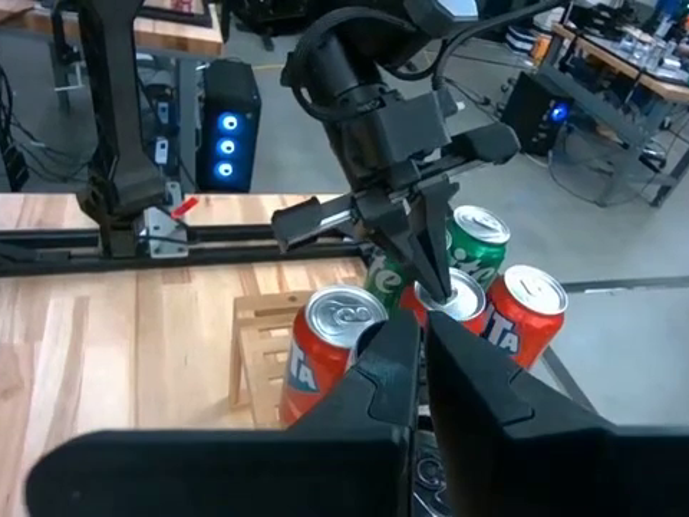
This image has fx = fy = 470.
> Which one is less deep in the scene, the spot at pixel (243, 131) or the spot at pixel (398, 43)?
The spot at pixel (398, 43), by the look of it.
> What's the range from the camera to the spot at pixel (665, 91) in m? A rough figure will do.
The camera is 2.5 m from the spot at pixel (665, 91).
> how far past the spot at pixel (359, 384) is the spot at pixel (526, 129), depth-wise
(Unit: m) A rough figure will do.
3.3 m.
